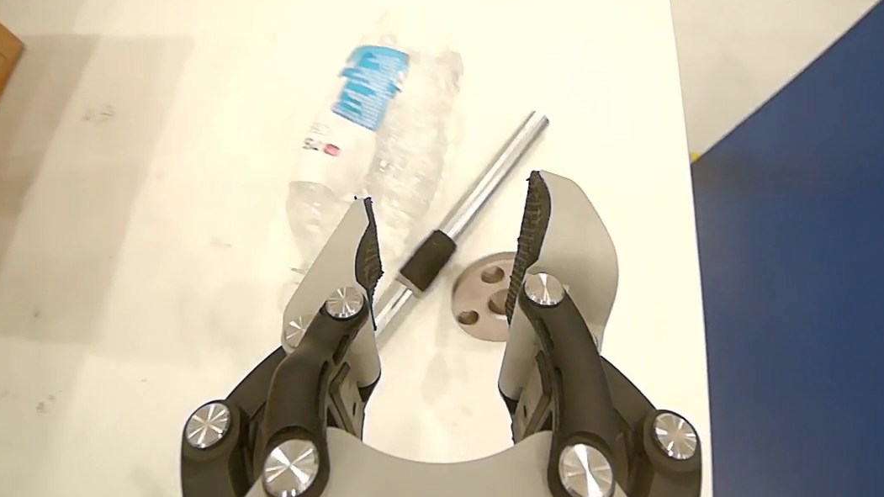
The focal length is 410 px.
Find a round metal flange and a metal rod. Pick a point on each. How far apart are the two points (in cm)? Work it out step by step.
Round metal flange: at (477, 301), depth: about 22.8 cm
Metal rod: at (458, 218), depth: about 24.3 cm
Difference in the image plane: about 4.7 cm
Depth difference = 24.3 - 22.8 = 1.5 cm
Straight-line distance = sqrt(difference in the image plane^2 + depth difference^2) = sqrt(4.7^2 + 1.5^2) = 4.9 cm
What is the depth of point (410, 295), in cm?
22.9
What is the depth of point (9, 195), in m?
0.278
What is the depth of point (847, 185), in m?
0.454
